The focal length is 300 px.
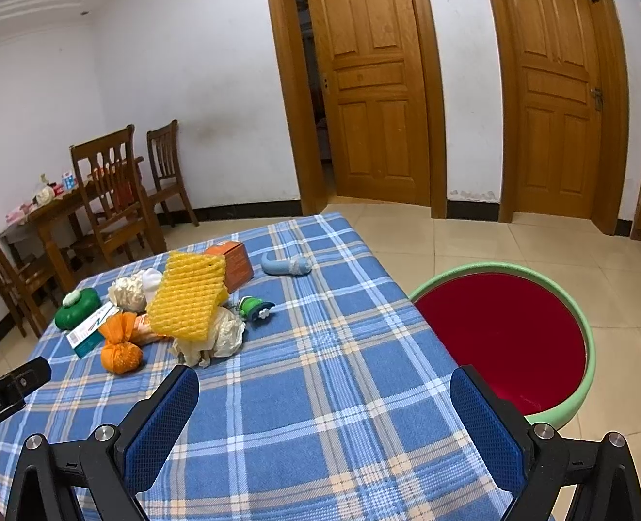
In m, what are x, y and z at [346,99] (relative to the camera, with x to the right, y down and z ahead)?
(0.186, -1.181, 1.967)

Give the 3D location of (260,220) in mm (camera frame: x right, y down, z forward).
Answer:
(-449, -297, 2194)

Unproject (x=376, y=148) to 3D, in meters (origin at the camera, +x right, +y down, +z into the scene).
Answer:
(0.396, -0.813, 2.040)

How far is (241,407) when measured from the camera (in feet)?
0.685

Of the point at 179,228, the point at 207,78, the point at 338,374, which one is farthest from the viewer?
the point at 179,228

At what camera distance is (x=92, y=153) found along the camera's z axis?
1.044m

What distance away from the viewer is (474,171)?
1596 mm

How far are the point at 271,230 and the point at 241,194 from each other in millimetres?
1846

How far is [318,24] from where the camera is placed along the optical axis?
5.685ft

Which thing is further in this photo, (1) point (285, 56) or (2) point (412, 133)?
(2) point (412, 133)

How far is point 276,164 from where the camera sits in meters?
2.016

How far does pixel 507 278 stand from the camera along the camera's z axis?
0.338 m

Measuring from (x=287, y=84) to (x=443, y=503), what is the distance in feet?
6.664

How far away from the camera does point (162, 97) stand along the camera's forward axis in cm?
194.9

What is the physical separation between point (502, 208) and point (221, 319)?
1.886 meters

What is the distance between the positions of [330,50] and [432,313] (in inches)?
85.33

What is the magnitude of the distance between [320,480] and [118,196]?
5.403 feet

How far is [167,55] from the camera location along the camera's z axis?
5.730 ft

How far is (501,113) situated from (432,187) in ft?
2.182

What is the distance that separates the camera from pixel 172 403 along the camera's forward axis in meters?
0.082

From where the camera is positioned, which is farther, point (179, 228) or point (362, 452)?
point (179, 228)

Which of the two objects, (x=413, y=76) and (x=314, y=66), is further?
(x=314, y=66)

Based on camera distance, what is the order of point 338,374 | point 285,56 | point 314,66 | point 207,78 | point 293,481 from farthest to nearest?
point 314,66
point 207,78
point 285,56
point 338,374
point 293,481
